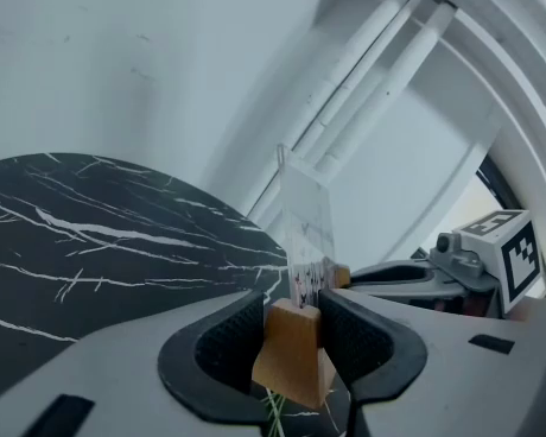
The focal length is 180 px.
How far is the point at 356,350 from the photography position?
73mm

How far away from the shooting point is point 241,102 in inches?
26.61

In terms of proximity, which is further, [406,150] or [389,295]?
[406,150]

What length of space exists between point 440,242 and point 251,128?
0.83m

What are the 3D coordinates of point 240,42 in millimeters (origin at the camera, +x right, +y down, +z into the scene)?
(-114, -557, 417)

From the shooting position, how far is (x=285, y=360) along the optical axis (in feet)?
0.33

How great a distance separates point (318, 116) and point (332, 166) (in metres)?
0.18

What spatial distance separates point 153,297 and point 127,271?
0.05 metres

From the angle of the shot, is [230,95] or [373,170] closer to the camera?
[230,95]

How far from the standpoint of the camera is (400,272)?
0.16 meters

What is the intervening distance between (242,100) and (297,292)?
31.70 inches

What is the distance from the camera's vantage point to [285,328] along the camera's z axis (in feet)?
0.33

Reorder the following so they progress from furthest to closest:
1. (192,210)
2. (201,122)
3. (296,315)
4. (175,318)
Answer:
(201,122), (192,210), (296,315), (175,318)

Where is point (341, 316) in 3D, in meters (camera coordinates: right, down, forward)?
(0.036, 0.054, 0.088)

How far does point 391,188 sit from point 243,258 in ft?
2.44

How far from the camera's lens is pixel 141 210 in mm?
309

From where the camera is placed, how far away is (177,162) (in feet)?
2.01

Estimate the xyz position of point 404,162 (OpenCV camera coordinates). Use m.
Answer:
(0.607, -0.255, 0.685)

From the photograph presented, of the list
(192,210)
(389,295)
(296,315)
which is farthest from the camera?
(192,210)

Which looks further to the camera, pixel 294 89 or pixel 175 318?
pixel 294 89

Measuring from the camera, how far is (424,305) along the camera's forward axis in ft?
0.33

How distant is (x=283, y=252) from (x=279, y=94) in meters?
0.69

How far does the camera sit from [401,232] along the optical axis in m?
0.78
